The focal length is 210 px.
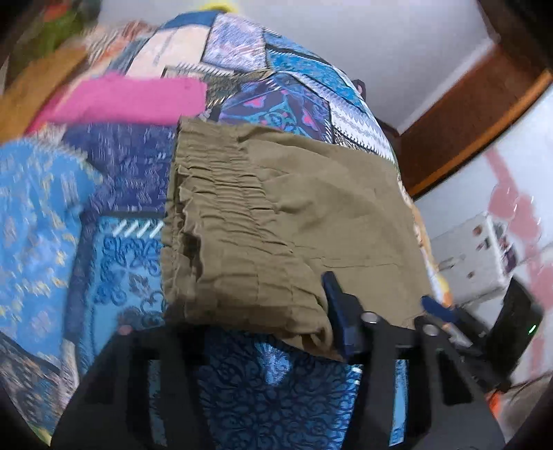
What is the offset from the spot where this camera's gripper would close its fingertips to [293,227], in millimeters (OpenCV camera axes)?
(12, -32, 23)

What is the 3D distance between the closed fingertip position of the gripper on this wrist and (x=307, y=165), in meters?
0.127

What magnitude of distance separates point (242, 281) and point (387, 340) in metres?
0.060

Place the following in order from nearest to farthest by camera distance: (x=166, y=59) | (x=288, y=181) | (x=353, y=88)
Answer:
(x=288, y=181) → (x=166, y=59) → (x=353, y=88)

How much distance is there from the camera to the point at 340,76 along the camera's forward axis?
51.2 centimetres

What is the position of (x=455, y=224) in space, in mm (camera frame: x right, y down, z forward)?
(1136, 4, 1008)

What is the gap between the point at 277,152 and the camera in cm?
19.9

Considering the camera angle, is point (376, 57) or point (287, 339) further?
point (376, 57)

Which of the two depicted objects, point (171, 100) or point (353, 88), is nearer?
point (171, 100)

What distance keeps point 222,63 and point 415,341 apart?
0.570m

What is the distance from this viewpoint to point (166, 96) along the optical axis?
253 millimetres

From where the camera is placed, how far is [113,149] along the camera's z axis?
174 mm

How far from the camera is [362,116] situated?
441mm

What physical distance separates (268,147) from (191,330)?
17.2cm

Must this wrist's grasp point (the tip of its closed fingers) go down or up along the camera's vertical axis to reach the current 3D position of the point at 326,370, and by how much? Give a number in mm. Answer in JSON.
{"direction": "down", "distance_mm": 56}

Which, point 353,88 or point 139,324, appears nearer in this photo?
point 139,324

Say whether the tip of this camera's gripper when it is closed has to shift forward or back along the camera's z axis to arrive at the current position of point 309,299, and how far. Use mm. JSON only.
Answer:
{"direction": "back", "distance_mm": 44}

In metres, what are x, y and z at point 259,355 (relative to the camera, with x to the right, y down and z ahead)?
(-0.010, 0.074, 0.104)

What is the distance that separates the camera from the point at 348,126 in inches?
15.73

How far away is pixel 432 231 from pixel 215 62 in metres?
1.505

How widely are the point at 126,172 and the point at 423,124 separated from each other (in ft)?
8.255

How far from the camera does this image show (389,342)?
0.060 meters

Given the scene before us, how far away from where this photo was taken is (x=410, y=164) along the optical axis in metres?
1.894

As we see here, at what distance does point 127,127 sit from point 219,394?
27.9 centimetres

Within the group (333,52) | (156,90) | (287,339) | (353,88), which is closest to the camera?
(287,339)

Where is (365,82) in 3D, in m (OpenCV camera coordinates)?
(0.777, -1.252, 1.474)

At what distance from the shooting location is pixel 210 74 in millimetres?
372
